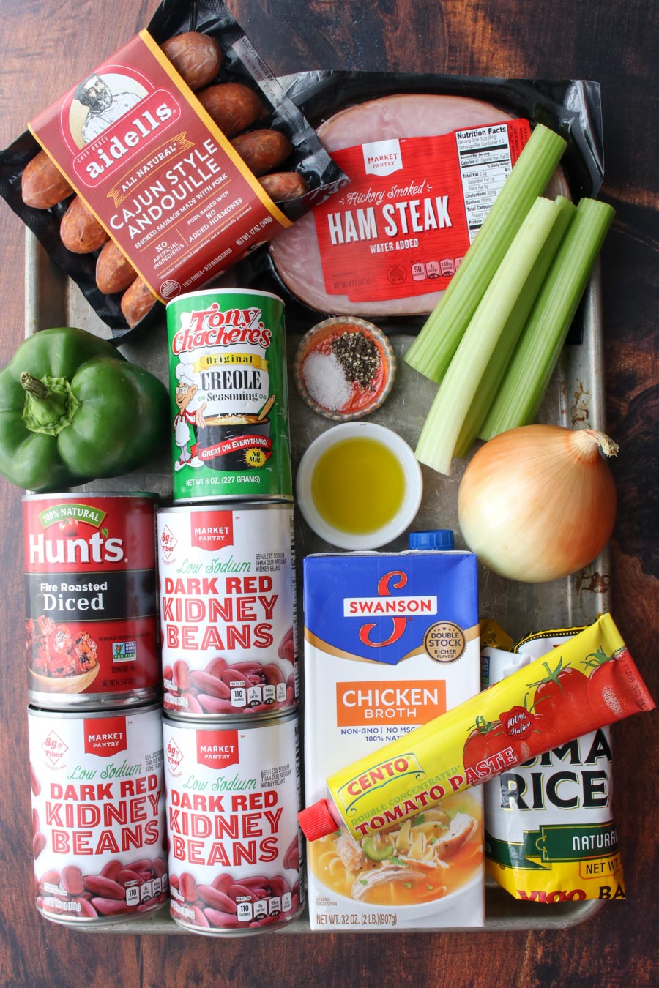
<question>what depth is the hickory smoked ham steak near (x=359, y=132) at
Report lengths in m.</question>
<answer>0.544</answer>
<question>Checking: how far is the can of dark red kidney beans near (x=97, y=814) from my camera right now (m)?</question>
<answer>0.476</answer>
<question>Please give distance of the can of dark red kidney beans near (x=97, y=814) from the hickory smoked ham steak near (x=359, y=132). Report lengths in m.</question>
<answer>0.392</answer>
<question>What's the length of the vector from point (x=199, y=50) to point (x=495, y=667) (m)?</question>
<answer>0.357</answer>
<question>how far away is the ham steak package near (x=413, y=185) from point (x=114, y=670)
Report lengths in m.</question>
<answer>0.312</answer>
